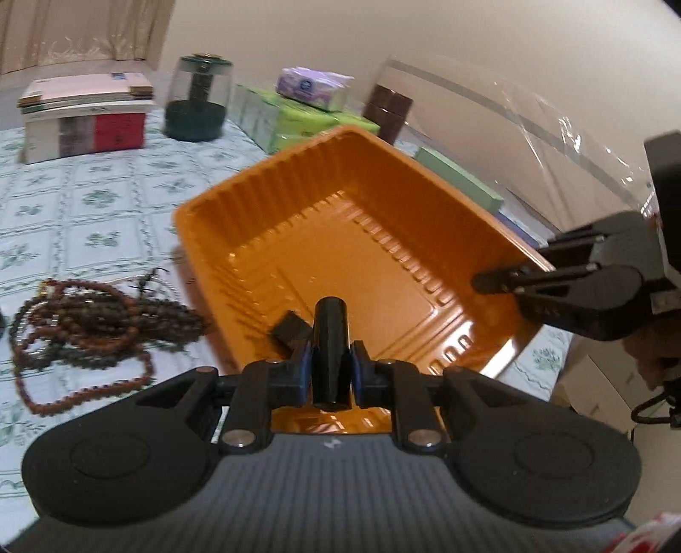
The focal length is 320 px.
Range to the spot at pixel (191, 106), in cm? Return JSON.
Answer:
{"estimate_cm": 46.7}
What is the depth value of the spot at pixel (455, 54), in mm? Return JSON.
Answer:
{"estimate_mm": 1288}
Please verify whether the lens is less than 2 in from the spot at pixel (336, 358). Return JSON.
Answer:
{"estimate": false}
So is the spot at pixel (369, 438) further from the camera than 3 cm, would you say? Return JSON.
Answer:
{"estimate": true}
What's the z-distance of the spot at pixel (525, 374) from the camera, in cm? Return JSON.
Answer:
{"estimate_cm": 29.9}
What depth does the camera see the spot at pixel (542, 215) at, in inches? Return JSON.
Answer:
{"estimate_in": 43.5}
